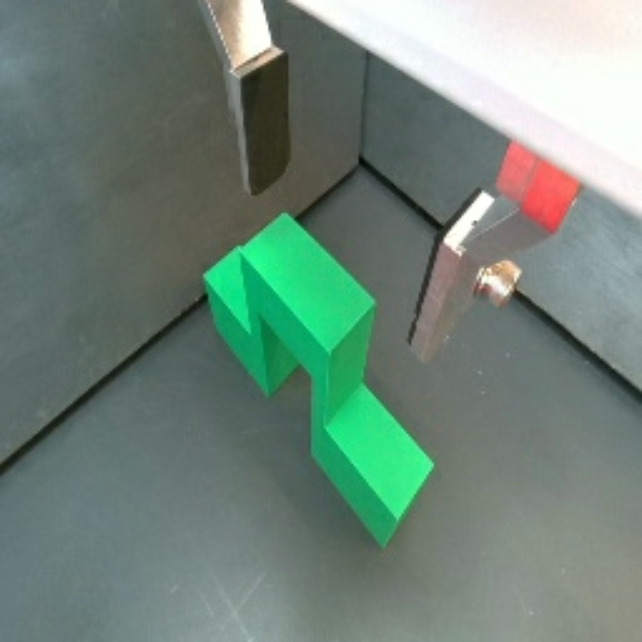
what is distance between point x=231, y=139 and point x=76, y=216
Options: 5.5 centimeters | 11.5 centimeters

11.5 centimeters

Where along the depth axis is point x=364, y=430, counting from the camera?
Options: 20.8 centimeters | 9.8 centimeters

20.8 centimeters

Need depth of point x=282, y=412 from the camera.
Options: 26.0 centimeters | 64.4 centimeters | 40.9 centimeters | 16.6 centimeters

26.0 centimeters

